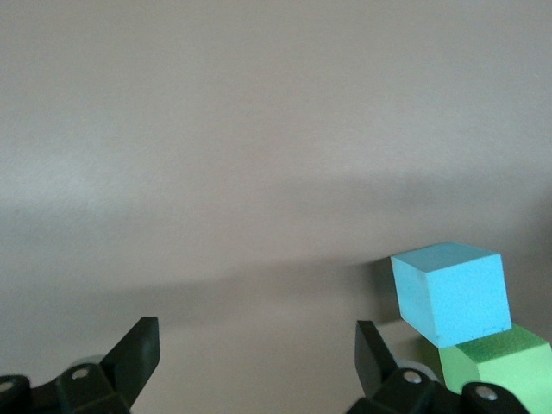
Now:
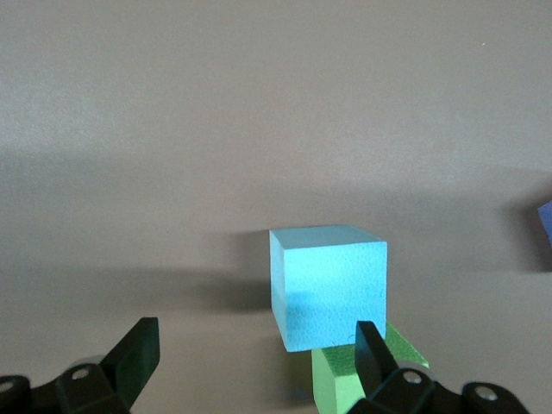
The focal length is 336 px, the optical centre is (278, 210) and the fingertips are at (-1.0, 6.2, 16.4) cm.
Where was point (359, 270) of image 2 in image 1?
[482, 278]
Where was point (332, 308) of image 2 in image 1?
[467, 310]
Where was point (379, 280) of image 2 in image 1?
[499, 284]
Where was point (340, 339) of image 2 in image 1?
[477, 333]
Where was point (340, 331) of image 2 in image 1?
[476, 327]
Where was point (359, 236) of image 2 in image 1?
[472, 251]
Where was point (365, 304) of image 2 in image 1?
[491, 303]
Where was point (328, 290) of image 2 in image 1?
[461, 297]
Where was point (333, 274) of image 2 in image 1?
[463, 285]
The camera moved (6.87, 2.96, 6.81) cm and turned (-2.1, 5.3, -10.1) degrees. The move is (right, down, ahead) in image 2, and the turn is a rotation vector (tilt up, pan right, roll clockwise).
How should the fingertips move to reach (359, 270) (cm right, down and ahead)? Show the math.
In image 1: (482, 278)
Lens distortion: small
Without the rotation = (482, 278) rotated by (2.1, -5.3, 10.1) degrees = (427, 292)
Disparity in x = 427 − 359 = 68 px
Pixels from centre = 427 − 278 = 149 px
Depth = (focal length × move right − pixels from centre × move ahead) ÷ disparity = (336 × 6.87 − 149 × 6.81) ÷ 68 = (2308.32 − 1014.69) ÷ 68 = 1293.63 ÷ 68 = 19.0 cm
Right of the camera = (x − centre x) × depth ÷ focal length = (359 − 278) × 19.0 ÷ 336 = 4.6 cm
Down from the camera = (y − centre y) × depth ÷ focal length = (270 − 210) × 19.0 ÷ 336 = 3.4 cm
From the fingertips = (right, down, depth) − fingertips = (4.6, 3.4, 19.0) − (-1.0, 6.2, 16.4) = (5.6, -2.8, 2.6) cm
If I closed now, would that point be between the fingertips? no
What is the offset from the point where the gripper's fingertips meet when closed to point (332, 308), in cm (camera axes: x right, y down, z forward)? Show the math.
In image 1: (467, 310)
Lens distortion: small
Without the rotation = (467, 310) rotated by (2.1, -5.3, 10.1) degrees = (408, 320)
Disparity in x = 408 − 332 = 76 px
Pixels from centre = 408 − 278 = 130 px
Depth = (focal length × move right − pixels from centre × move ahead) ÷ disparity = (336 × 6.87 − 130 × 6.81) ÷ 76 = (2308.32 − 885.3) ÷ 76 = 1423.02 ÷ 76 = 18.7 cm
Right of the camera = (x − centre x) × depth ÷ focal length = (332 − 278) × 18.7 ÷ 336 = 3.0 cm
Down from the camera = (y − centre y) × depth ÷ focal length = (308 − 210) × 18.7 ÷ 336 = 5.5 cm
From the fingertips = (right, down, depth) − fingertips = (3.0, 5.5, 18.7) − (-1.0, 6.2, 16.4) = (4.0, -0.7, 2.3) cm
If I closed now, would that point be between the fingertips? no
